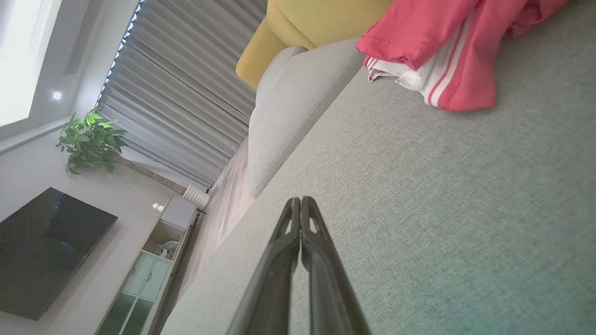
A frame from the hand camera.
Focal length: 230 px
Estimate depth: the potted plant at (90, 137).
2.66m.
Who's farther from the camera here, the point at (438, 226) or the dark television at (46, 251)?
The dark television at (46, 251).
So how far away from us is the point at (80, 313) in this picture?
1.76m.
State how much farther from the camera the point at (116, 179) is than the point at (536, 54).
2.83m.
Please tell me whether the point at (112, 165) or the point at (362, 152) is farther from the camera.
The point at (112, 165).
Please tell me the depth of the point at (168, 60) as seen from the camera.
3.12m.
